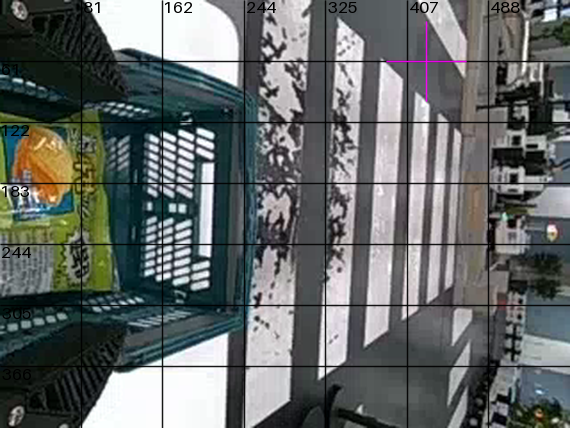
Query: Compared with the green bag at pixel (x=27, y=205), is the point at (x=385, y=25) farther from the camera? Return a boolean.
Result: true
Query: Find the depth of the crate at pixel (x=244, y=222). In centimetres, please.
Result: 32.8 centimetres
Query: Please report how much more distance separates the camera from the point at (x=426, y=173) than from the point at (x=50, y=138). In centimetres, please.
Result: 399.9 centimetres
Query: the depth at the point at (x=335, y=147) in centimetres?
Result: 245.3 centimetres
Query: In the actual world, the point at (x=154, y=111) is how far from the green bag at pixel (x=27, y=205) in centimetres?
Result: 14.2 centimetres
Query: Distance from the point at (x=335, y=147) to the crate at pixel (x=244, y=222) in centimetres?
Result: 219.7 centimetres
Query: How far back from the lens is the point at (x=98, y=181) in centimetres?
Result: 35.0 centimetres
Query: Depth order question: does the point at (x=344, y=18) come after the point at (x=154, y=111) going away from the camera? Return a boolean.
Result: true
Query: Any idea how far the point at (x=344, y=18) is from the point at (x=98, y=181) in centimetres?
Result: 249.1 centimetres
